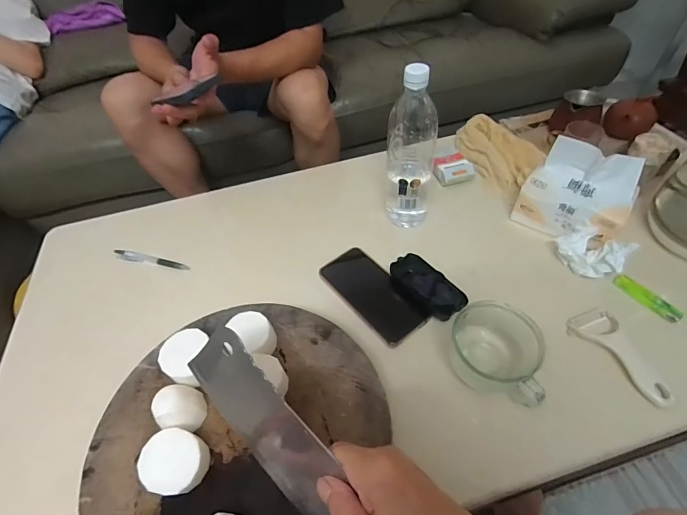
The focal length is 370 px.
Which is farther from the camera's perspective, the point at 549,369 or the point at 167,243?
the point at 167,243

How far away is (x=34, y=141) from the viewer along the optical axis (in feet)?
3.29

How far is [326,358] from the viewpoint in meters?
0.43

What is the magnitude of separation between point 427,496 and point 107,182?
4.257 feet

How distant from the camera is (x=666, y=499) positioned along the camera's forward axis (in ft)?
2.44

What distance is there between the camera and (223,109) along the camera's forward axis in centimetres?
101.8

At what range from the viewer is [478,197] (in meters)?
0.65

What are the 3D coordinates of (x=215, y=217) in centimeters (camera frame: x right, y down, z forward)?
(-26.2, -8.3, 75.8)

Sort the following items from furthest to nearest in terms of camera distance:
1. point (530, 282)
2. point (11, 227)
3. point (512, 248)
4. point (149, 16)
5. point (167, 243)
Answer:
point (11, 227) > point (149, 16) > point (167, 243) > point (512, 248) > point (530, 282)

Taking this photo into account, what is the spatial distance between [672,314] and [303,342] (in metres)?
0.47

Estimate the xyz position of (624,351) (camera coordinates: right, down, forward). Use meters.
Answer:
(0.341, 0.114, 0.447)

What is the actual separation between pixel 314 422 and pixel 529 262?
38.5 centimetres

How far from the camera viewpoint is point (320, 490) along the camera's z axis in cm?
25.6

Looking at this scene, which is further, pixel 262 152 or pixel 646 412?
pixel 262 152

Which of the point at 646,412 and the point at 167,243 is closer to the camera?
the point at 646,412

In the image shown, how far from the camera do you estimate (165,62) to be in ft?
2.90

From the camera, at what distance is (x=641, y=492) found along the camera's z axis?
2.445ft

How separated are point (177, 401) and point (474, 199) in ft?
1.79

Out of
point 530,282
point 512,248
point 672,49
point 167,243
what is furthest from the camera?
point 672,49

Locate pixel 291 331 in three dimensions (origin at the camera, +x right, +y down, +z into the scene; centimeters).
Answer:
(-6.4, 9.2, 45.8)

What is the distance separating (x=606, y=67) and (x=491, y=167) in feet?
3.04

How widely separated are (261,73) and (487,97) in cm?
87.8

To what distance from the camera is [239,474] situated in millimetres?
364
